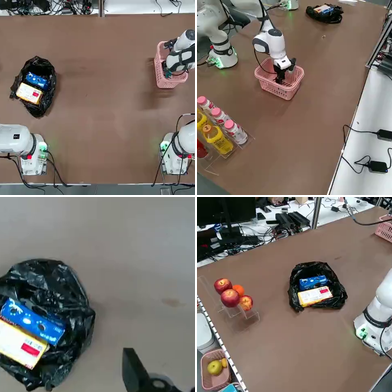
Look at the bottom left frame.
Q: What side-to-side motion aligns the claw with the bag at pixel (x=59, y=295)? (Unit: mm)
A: 27 millimeters left
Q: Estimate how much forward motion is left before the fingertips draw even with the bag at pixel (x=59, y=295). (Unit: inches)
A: ~14.5 inches
